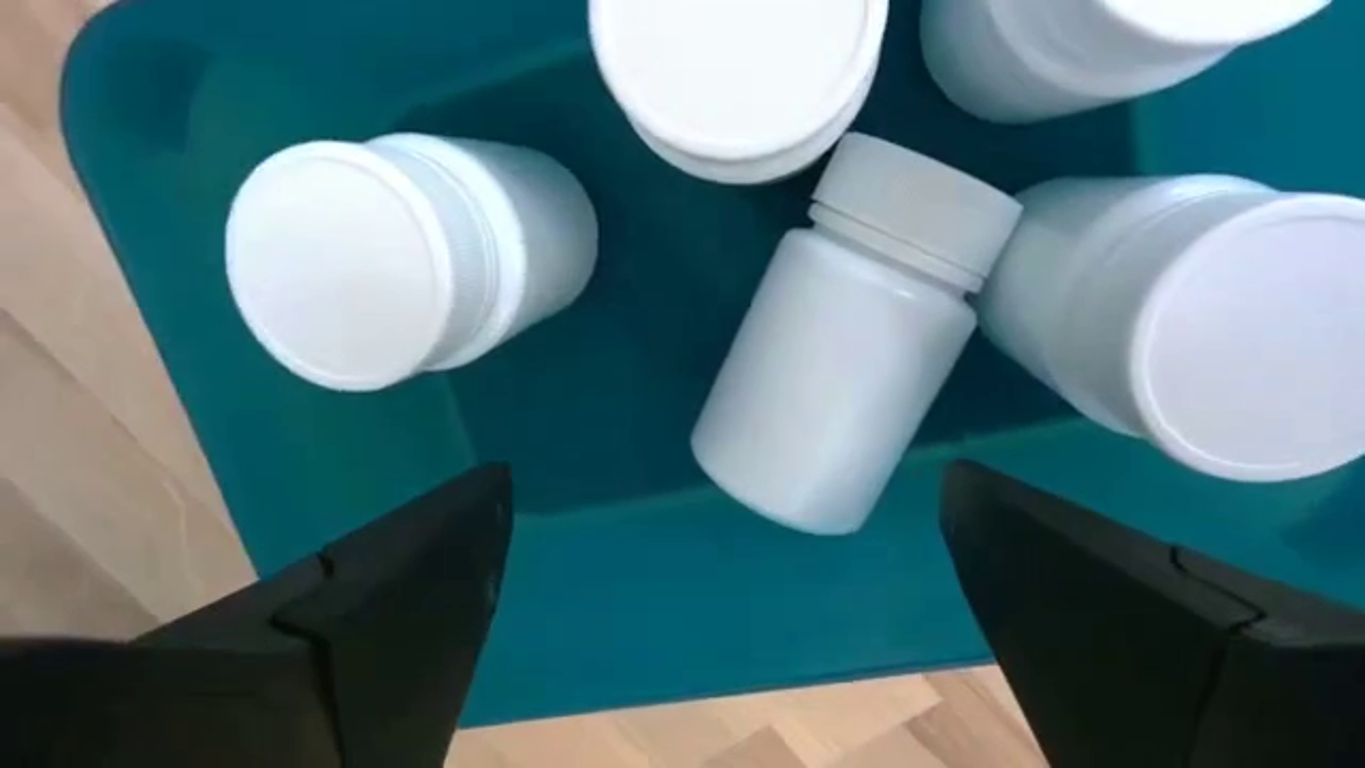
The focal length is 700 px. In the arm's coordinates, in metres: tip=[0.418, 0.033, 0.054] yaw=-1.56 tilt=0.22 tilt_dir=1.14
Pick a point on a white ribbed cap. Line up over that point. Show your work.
White ribbed cap: at (911, 199)
Where the gripper would land: (758, 449)
Gap right in the picture ≈ 0.024 m
Gap up in the picture ≈ 0.045 m
Picture right, in the arm's axes = (cos(yaw), sin(yaw)) = (cos(-1.56), sin(-1.56)) = (0.011, -1.000)
Picture up, in the arm's axes = (-sin(yaw), cos(yaw)) = (1.000, 0.011)
Move = gap right * picture right + gap up * picture up = 0.024 * (0.011, -1.000) + 0.045 * (1.000, 0.011) = (0.045, -0.024) m
Target = tip + move = (0.418, 0.033) + (0.045, -0.024) = (0.463, 0.009) m
Length of the move = sqrt(0.045^2 + (-0.024)^2) = 0.051 m
Lined up before moving (within 0.02 m)? 0.051 >= 0.02, so no
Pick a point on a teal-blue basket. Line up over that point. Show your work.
Teal-blue basket: at (357, 65)
Where the gripper would land: (758, 449)
Gap right in the picture ≈ -0.093 m
Gap up in the picture ≈ 0.074 m
Picture right, in the arm's axes = (cos(yaw), sin(yaw)) = (cos(-1.56), sin(-1.56)) = (0.011, -1.000)
Picture up, in the arm's axes = (-sin(yaw), cos(yaw)) = (1.000, 0.011)
Move = gap right * picture right + gap up * picture up = -0.093 * (0.011, -1.000) + 0.074 * (1.000, 0.011) = (0.073, 0.094) m
Target = tip + move = (0.418, 0.033) + (0.073, 0.094) = (0.491, 0.127) m
Length of the move = sqrt(0.073^2 + 0.094^2) = 0.119 m
Lined up before moving (within 0.02 m)? 0.119 >= 0.02, so no
